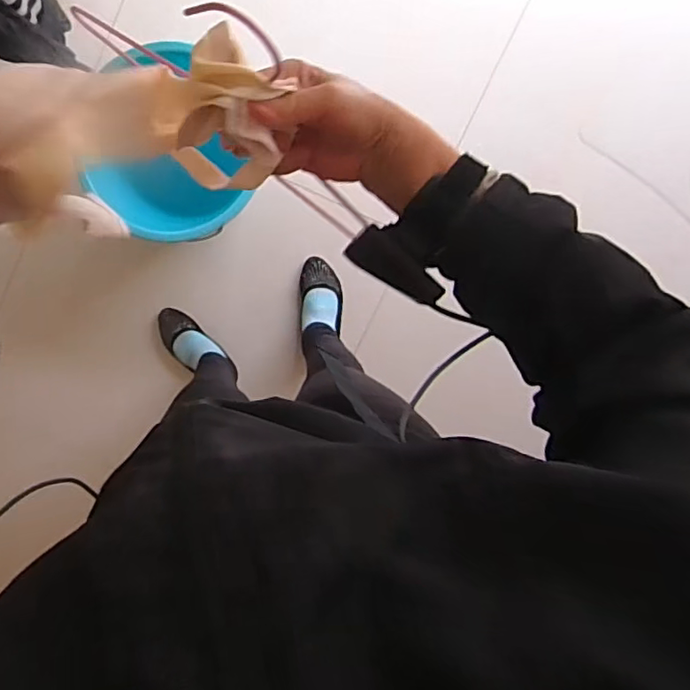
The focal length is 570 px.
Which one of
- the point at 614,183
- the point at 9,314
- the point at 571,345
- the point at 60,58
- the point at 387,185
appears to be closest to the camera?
the point at 571,345

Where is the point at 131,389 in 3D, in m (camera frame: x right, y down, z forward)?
(-0.526, 0.108, 1.361)

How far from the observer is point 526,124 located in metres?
2.13

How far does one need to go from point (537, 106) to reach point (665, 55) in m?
0.41

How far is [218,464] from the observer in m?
0.24

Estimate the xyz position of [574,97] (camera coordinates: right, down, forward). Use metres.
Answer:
(0.728, -0.818, 1.966)

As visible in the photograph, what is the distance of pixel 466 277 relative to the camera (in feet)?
1.32

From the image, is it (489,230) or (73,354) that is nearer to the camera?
(489,230)

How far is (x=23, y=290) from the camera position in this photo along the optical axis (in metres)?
1.26

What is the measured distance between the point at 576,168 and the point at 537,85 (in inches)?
12.63

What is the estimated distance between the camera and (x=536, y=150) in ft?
7.15

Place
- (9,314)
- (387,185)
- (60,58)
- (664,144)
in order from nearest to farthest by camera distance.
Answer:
(387,185)
(60,58)
(9,314)
(664,144)

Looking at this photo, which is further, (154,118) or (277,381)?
(277,381)

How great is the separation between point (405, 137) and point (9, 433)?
137.5 centimetres

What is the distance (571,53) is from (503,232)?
6.061ft

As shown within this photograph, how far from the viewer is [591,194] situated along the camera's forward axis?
209.8 cm

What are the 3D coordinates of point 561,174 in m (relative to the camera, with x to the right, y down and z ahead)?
(0.745, -0.621, 2.174)

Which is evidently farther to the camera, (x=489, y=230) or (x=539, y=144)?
(x=539, y=144)

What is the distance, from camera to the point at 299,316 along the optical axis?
53.32 inches

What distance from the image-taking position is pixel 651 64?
1.76 metres

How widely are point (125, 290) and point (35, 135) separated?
3.324 ft

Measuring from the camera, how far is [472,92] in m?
1.32

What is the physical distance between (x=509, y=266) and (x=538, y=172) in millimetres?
2070
